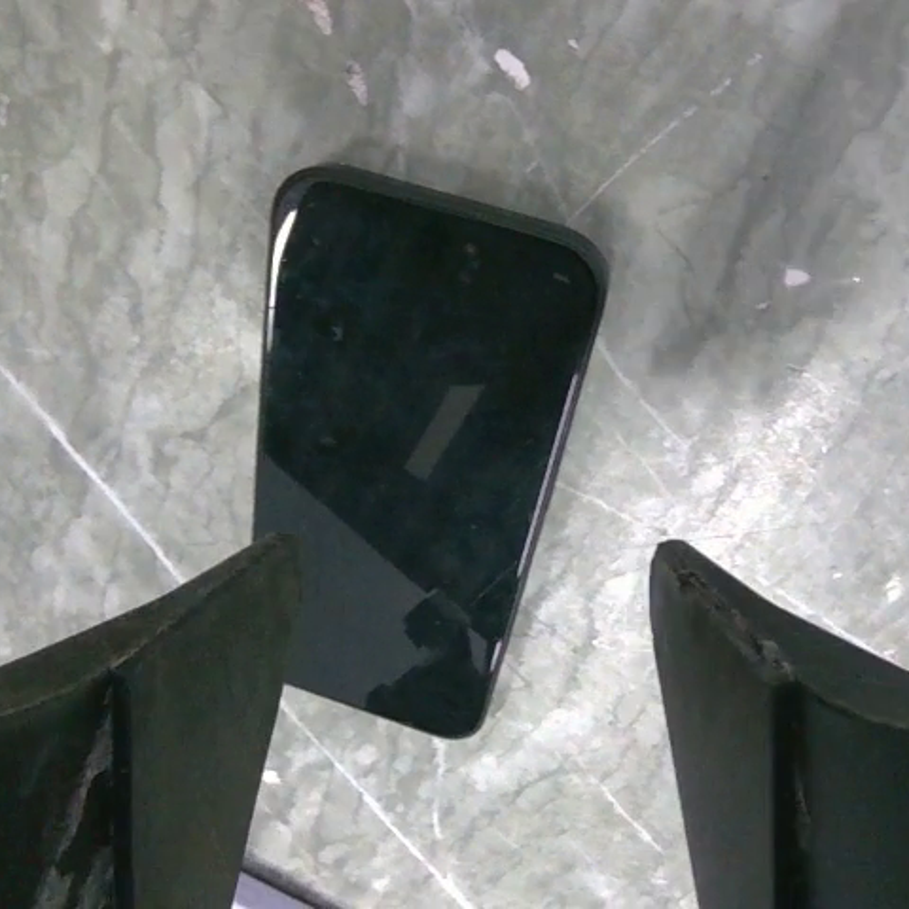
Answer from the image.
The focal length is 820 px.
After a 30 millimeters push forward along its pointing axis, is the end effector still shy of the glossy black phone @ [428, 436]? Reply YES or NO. YES
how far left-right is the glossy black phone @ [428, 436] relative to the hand left 0.012 meters
